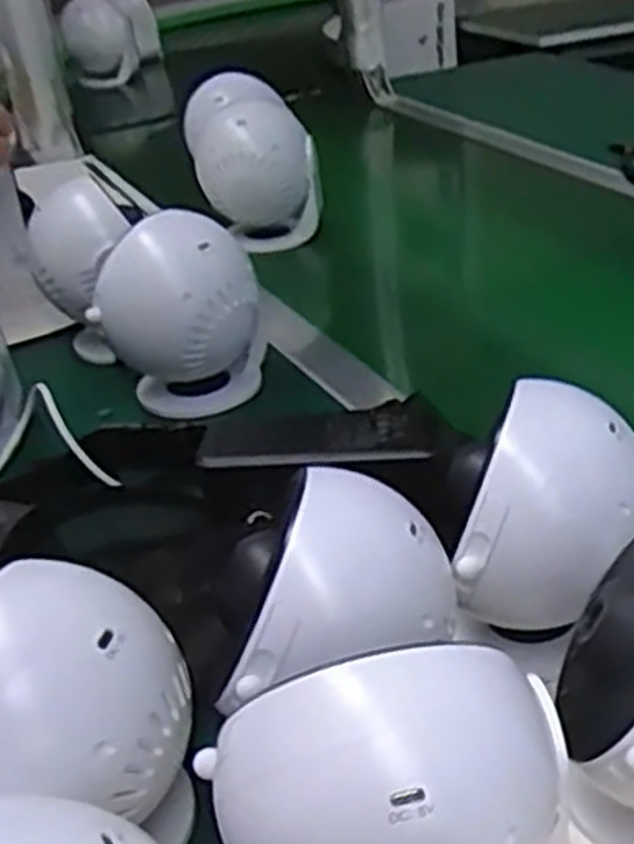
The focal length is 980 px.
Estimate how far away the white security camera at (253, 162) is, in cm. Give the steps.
Edge pixels: (225, 72), (284, 251)
Physical size ≈ 18.5 cm
Apparent size = √((284 - 225)² + (251 - 72)²) = 188 px
Distance from the camera = focal length × physical size / apparent size = 980 × 18.5 / 188 = 96.4 cm
